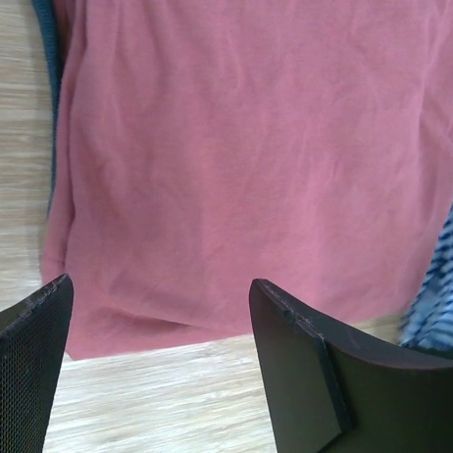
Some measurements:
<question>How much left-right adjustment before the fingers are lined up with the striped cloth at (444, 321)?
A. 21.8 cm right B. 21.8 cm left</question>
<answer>A</answer>
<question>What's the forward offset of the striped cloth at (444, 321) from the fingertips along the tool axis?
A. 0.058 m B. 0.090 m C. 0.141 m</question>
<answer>A</answer>
